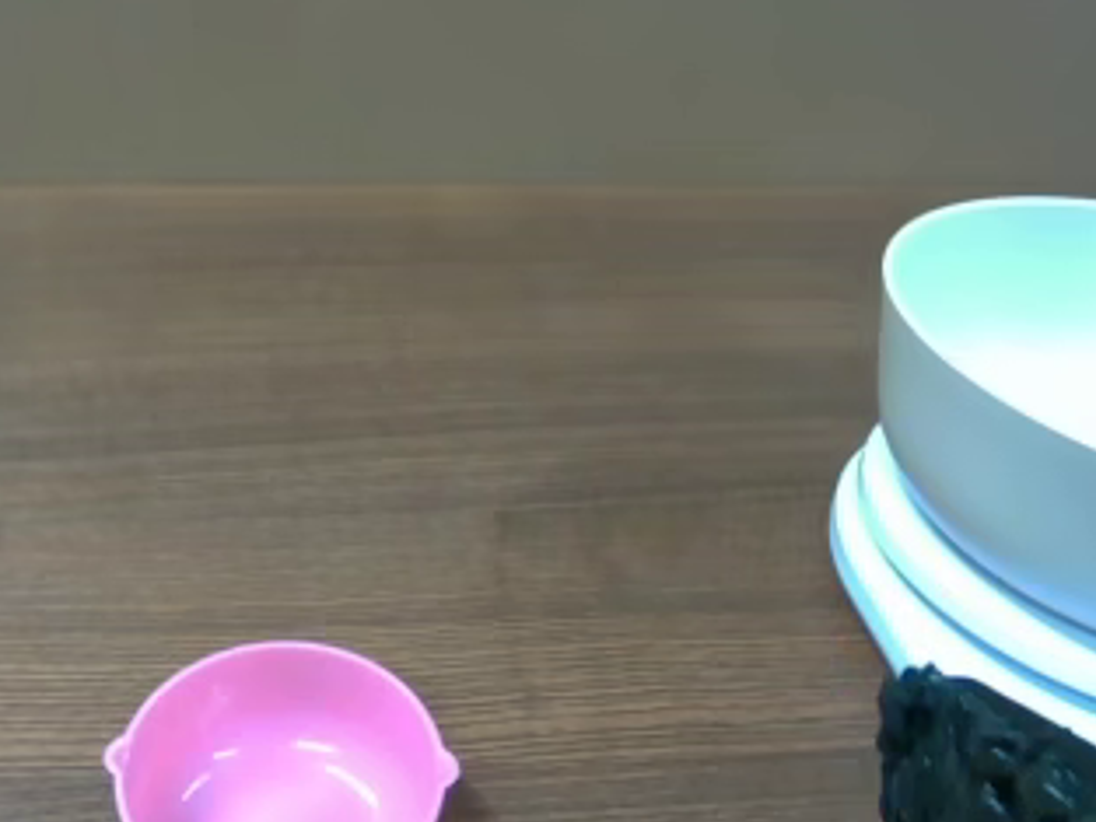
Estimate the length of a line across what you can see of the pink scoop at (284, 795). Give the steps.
Real span ≈ 7.2 cm
Endpoints: (117, 795), (442, 795)
Apparent span = 442 - 117 = 325 px
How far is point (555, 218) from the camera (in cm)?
58.9
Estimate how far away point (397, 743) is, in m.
0.272
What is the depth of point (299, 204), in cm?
59.0
